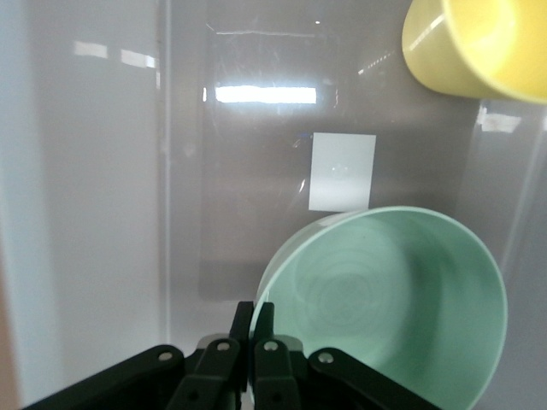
Question: Now find how far the white label at pixel (x=342, y=172) is from the spot at (x=474, y=355). Use m.
Answer: 0.111

Question: distance camera the white label at pixel (x=342, y=172)
Use m.
Answer: 0.192

Question: Is it the spot at (x=330, y=344) or the spot at (x=93, y=321) that's closer to the camera?
Answer: spot at (x=330, y=344)

Question: Looking at this photo, is the spot at (x=108, y=147) farther from the camera than the spot at (x=288, y=254)? True or false?
Answer: true

Question: What's the 3D distance the spot at (x=93, y=321) to the spot at (x=288, y=254) in m?
Answer: 0.169

Question: how far away is the spot at (x=149, y=351) from the camera in this shot
Use m.
Answer: 0.113

Question: Compute the depth of the spot at (x=474, y=355) in camera coordinates. Use m.
Answer: 0.149

Question: What distance is the spot at (x=194, y=278) from the camera at in m?
Answer: 0.216

